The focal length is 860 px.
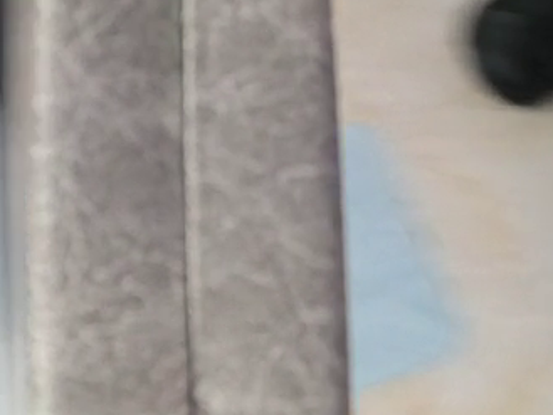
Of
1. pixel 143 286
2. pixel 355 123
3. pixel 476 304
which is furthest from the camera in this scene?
pixel 355 123

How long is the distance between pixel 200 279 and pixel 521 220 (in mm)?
334

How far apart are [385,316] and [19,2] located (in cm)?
33.2

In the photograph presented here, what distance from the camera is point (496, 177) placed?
408 millimetres

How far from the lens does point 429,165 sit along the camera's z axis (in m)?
0.420

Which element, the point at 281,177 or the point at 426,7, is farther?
the point at 426,7

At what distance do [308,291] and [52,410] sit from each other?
28 mm

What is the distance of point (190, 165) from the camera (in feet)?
0.279

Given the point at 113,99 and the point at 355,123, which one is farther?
the point at 355,123

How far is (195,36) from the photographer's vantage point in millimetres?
88

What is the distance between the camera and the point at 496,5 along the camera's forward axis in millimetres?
420

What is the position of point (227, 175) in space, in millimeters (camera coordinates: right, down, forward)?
(-5, -3, 85)

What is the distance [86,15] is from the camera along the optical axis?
87 mm

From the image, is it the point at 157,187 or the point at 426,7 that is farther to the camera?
the point at 426,7

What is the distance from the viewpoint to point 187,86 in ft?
0.284

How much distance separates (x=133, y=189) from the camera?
0.084m

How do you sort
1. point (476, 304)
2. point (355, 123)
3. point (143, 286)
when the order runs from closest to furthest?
point (143, 286) → point (476, 304) → point (355, 123)

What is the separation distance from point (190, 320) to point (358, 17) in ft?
1.364

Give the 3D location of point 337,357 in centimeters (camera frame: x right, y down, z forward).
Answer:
(0.6, 1.5, 8.3)

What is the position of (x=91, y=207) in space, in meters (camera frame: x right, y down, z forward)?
(-0.018, 0.000, 0.083)

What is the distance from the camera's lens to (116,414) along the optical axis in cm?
8.0

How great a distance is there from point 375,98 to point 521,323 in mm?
143
